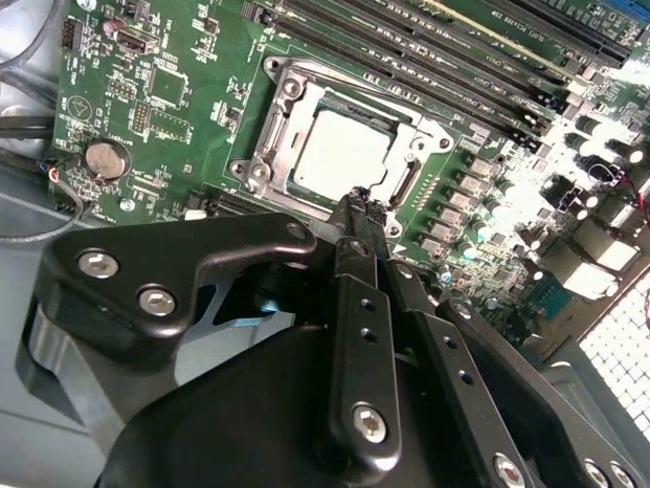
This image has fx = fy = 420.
<question>Distance of the point at (495, 257) from the lens? No need to be exact.</question>
<answer>About 25 cm.</answer>
<question>How far is the point at (607, 318) from me, looking through this camera? No need to be exact.</question>
<answer>It's 22 cm away.</answer>
<question>Where along the depth axis is the point at (227, 31), counting from the camera? No need to be exact.</question>
<answer>19 cm.</answer>
